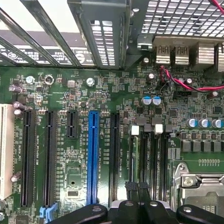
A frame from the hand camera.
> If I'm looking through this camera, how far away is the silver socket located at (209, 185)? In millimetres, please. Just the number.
178
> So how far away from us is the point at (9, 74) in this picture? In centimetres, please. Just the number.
19.7
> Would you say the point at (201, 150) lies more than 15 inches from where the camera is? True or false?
False.
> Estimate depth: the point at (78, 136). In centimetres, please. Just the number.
19.2
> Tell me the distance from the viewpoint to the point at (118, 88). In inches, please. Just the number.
7.6
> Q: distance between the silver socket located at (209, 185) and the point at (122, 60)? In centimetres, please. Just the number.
14.5
